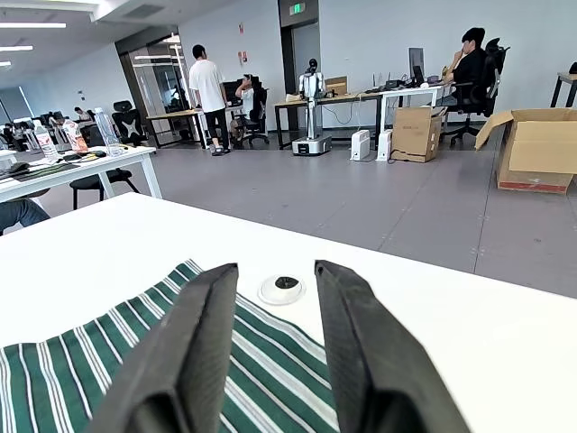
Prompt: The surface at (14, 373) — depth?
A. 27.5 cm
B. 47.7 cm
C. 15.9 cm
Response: A

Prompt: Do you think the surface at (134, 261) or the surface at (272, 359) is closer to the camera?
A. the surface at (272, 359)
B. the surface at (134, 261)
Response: A

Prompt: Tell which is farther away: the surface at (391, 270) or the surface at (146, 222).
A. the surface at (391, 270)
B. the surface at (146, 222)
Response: B

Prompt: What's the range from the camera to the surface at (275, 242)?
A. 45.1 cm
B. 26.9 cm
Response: A

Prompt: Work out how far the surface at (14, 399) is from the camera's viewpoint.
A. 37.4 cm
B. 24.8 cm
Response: B

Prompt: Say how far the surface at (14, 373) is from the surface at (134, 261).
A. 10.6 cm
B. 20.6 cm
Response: B

